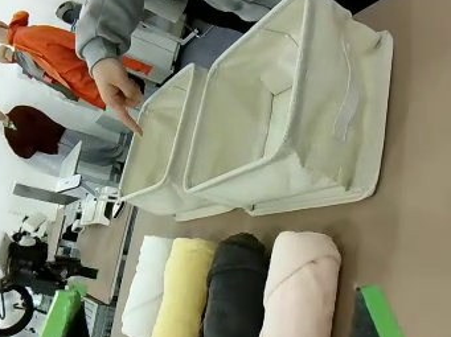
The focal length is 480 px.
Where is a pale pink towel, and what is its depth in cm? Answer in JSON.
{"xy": [300, 291], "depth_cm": 48.1}
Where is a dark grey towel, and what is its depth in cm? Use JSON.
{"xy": [233, 317], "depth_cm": 58.5}
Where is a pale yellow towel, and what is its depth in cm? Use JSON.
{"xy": [173, 333], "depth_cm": 72.6}
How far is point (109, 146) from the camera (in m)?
4.768
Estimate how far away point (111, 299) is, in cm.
198.9
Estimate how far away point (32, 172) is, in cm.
469.0
